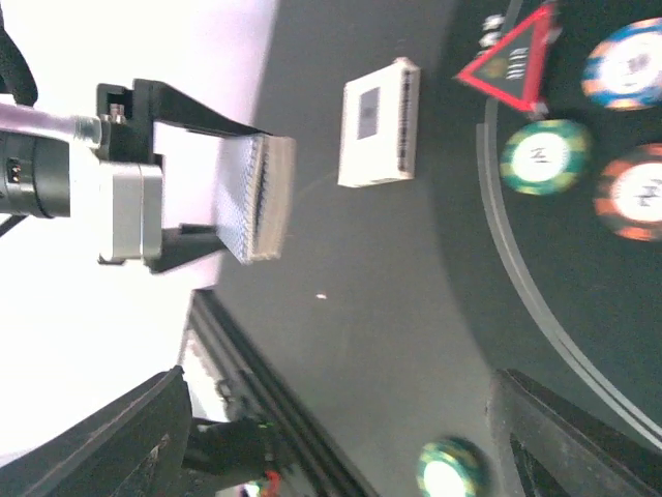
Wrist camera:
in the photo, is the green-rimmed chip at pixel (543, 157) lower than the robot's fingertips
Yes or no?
no

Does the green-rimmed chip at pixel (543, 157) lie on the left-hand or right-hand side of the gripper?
right

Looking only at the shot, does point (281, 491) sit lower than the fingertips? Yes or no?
yes

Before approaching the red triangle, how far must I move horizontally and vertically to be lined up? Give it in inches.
right 4.3, up 1.9

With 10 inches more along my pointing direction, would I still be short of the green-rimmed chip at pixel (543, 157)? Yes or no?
no

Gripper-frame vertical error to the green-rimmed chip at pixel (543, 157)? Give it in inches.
up 0.9

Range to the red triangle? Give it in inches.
9.2

